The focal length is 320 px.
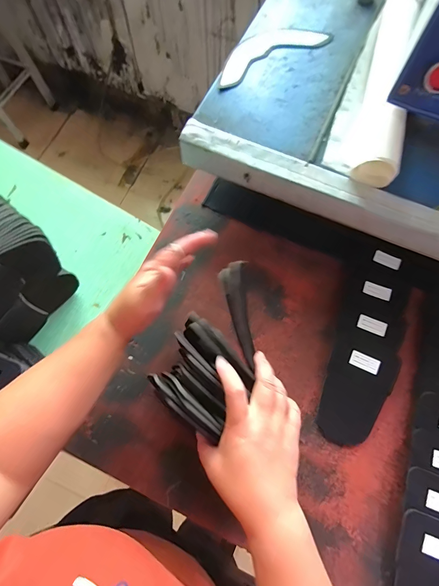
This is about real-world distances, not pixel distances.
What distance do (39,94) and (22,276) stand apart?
148.5 cm

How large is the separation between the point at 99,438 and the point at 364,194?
0.479m

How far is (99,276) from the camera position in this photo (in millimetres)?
601

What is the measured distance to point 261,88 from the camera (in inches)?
18.61

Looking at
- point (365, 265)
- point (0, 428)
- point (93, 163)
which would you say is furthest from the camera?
point (93, 163)

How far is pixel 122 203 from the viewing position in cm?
152.5

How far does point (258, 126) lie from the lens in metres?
0.451

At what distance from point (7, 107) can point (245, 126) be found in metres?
1.579

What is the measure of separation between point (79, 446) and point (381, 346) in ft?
1.468

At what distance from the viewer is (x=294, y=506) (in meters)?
0.292

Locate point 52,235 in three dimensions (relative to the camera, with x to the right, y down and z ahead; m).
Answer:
(-0.327, -0.113, 0.626)

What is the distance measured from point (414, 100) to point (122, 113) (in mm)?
1539

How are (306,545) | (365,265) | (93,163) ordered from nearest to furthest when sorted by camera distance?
(306,545)
(365,265)
(93,163)

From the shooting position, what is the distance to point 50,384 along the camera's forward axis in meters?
0.354

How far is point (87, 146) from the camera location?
1539mm

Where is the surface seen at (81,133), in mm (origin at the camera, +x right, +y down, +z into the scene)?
(-656, -761, 1521)

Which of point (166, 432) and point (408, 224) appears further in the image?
point (166, 432)

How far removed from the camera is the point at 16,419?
0.336m

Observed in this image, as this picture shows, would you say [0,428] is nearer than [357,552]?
Yes

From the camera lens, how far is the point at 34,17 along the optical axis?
1332mm

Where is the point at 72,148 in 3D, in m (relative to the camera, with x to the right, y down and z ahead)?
(-0.714, -0.700, 1.553)

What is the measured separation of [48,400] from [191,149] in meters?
0.366

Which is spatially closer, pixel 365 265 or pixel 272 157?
pixel 272 157
